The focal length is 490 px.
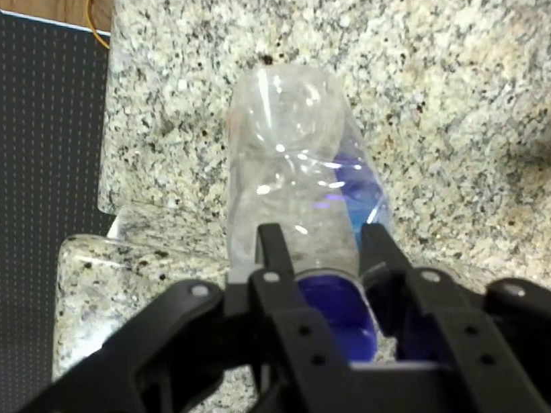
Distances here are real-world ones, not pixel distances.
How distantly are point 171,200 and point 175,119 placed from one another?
3.20 inches

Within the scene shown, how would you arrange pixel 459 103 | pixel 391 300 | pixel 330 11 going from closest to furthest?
1. pixel 391 300
2. pixel 330 11
3. pixel 459 103

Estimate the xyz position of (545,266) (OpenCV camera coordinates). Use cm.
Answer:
(27.5, 6.2, 52.8)

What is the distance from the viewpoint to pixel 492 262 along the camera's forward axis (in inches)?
20.57

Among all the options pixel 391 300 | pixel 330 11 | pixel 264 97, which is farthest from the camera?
pixel 330 11

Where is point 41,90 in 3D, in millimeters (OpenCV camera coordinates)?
(-615, -305, 1258)

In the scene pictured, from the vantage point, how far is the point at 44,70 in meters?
1.235

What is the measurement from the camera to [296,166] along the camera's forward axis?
184 mm

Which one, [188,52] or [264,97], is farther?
[188,52]

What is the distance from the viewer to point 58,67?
1.234 meters

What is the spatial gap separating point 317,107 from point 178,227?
276 millimetres

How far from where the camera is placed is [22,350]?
165.7 cm

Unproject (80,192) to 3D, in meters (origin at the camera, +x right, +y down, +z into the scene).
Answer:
(-0.565, -0.041, 1.392)

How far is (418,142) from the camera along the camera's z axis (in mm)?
460

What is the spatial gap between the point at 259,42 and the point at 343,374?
369 mm

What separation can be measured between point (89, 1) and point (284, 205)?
3.957ft

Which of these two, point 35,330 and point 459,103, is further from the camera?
point 35,330

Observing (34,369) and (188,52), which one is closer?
(188,52)

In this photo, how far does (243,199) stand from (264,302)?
0.077 meters

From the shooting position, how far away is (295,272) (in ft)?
0.497

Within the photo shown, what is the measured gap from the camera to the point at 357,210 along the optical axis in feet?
0.577

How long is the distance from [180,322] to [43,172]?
1413 millimetres

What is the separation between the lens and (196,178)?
465mm
